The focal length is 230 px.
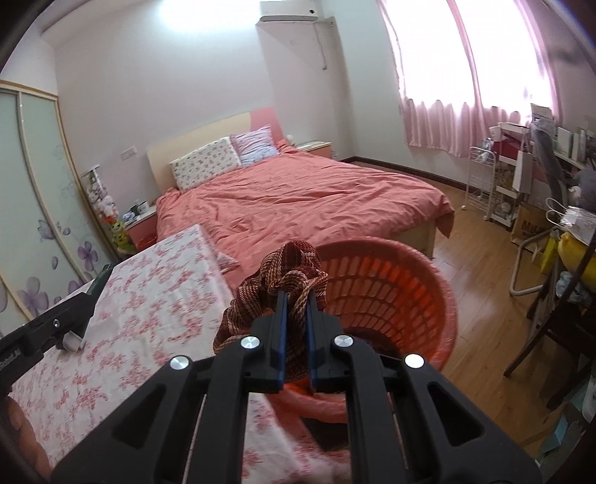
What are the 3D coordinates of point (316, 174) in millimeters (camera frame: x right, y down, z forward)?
(134, -469, 1511)

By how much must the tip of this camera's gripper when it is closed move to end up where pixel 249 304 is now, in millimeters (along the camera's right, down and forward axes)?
(-29, 0, 4)

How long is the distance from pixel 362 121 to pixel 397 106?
652mm

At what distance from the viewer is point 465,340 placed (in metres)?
0.775

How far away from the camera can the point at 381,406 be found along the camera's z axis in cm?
4.8

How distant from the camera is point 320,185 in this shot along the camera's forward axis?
1321 mm

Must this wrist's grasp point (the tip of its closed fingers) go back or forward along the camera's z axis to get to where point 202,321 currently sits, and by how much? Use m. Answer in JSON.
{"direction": "forward", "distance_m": 0.154}

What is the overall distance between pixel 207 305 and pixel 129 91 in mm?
2672

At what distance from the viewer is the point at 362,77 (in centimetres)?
228.4

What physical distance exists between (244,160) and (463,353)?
2362mm

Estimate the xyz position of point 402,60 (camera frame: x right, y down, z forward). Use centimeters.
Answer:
(112.4, -195.6, 165.8)

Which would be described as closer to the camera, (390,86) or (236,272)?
(236,272)

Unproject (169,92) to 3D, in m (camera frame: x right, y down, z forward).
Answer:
(-1.366, -1.616, 1.775)

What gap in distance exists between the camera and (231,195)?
1543mm

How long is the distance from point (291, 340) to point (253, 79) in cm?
285.7

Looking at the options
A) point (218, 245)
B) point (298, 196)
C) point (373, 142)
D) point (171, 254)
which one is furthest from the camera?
point (373, 142)

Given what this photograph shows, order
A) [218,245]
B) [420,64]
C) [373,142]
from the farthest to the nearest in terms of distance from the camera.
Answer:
[373,142] > [420,64] > [218,245]

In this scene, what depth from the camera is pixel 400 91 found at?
188.4cm

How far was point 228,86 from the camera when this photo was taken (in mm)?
2050

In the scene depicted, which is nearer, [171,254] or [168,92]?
[171,254]

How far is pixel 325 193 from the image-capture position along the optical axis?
120.3 centimetres

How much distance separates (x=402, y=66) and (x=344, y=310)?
8.544ft

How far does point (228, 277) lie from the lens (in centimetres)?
73.7

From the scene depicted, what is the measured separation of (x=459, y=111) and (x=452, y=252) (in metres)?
1.386

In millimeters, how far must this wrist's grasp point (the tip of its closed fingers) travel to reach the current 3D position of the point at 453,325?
196

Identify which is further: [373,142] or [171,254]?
[373,142]

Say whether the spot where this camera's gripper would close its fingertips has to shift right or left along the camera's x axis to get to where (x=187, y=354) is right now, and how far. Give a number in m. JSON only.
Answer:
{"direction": "left", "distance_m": 0.137}
